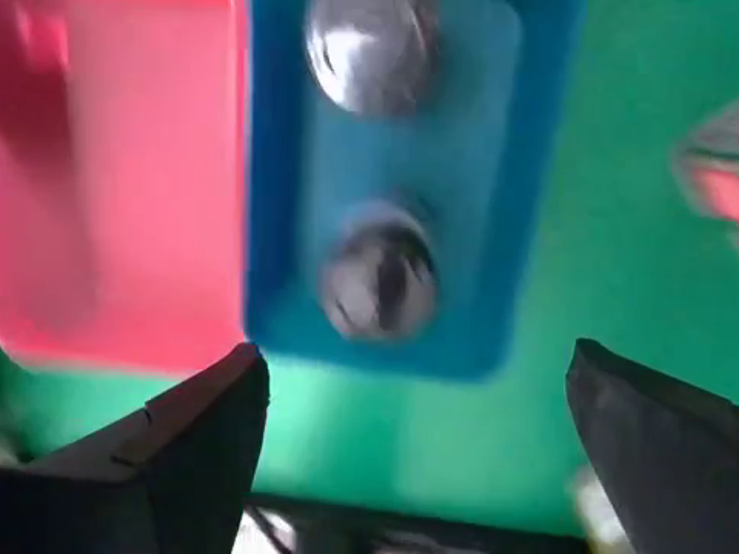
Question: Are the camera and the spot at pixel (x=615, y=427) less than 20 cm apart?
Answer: Yep

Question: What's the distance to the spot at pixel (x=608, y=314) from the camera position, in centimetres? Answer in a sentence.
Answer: I'd estimate 28.7 cm.

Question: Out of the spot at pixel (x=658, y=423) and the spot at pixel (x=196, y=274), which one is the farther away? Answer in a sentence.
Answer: It's the spot at pixel (x=196, y=274).

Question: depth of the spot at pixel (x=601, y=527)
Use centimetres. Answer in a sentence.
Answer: The depth is 30.7 cm.

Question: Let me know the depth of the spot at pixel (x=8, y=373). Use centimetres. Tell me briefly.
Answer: Depth: 33.3 cm.

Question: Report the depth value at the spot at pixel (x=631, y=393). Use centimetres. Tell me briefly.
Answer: 8.2 cm or so.

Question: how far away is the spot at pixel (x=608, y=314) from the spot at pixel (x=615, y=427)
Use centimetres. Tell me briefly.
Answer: roughly 22.2 cm

